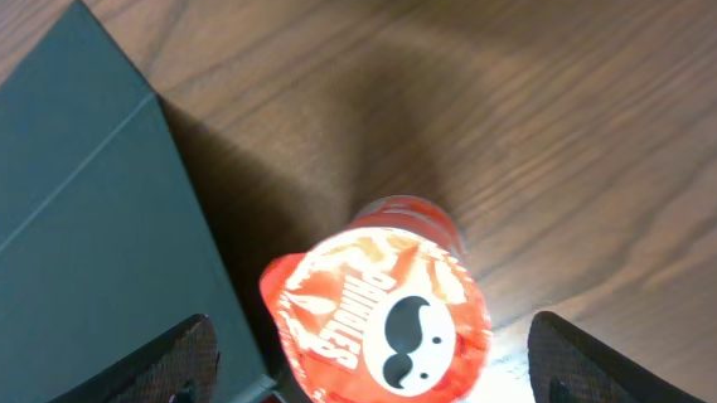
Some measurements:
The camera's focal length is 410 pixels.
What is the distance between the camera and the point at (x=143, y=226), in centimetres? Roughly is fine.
~22 cm.
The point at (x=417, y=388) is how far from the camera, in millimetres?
~136 mm.
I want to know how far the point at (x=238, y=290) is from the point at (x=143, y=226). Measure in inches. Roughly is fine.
~3 in.
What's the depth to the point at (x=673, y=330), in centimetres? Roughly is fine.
~21 cm.
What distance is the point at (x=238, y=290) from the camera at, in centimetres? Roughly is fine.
~25 cm.
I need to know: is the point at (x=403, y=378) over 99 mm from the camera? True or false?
True.
